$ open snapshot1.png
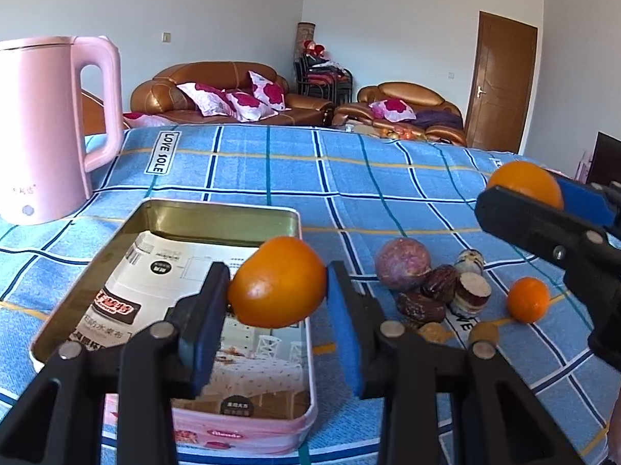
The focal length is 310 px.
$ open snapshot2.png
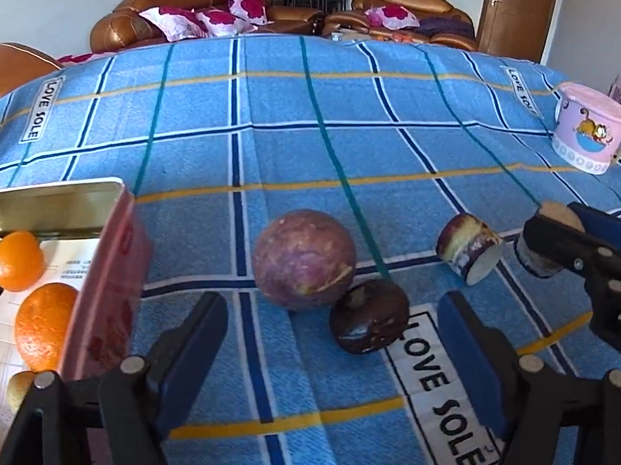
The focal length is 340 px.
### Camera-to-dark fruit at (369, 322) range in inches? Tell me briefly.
Somewhere near 5.3 inches.

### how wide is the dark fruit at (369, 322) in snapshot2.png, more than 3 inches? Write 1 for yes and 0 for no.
0

